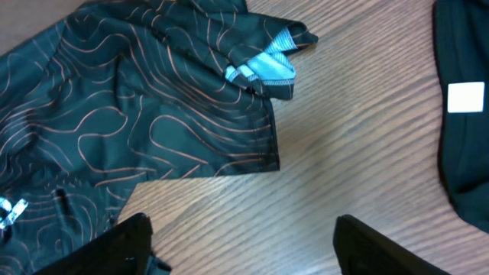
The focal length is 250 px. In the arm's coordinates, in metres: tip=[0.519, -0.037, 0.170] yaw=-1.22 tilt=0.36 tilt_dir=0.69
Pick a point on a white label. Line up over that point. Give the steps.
White label: pixel (466, 92)
Spot straight below the gripper: (262, 155)
Error right in the picture ≈ 0.187 m
Error up in the picture ≈ 0.066 m
Picture right, in the arm's axes = (cos(yaw), sin(yaw)) = (cos(-1.22), sin(-1.22)) = (0.344, -0.939)
Picture up, in the arm's axes = (-sin(yaw), cos(yaw)) = (0.939, 0.344)
Move = error right · picture right + error up · picture up = 0.187 · (0.344, -0.939) + 0.066 · (0.939, 0.344) = (0.126, -0.153) m
New position = tip + move = (0.519, -0.037) + (0.126, -0.153) = (0.645, -0.190) m
Distance to move = √(0.126² + (-0.153)²) = 0.198 m
Already lined up (within 0.02 m)? 0.198 ≥ 0.02, so no
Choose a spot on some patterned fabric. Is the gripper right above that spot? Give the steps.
Patterned fabric: pixel (126, 114)
Spot straight below the gripper: (262, 155)
Error right in the picture ≈ -0.153 m
Error up in the picture ≈ 0.043 m
Picture right, in the arm's axes = (cos(yaw), sin(yaw)) = (cos(-1.22), sin(-1.22)) = (0.344, -0.939)
Picture up, in the arm's axes = (-sin(yaw), cos(yaw)) = (0.939, 0.344)
Move = error right · picture right + error up · picture up = -0.153 · (0.344, -0.939) + 0.043 · (0.939, 0.344) = (-0.012, 0.158) m
New position = tip + move = (0.519, -0.037) + (-0.012, 0.158) = (0.507, 0.121) m
Distance to move = √((-0.012)² + 0.158²) = 0.158 m
Lined up (within 0.02 m)? 0.158 ≥ 0.02, so no
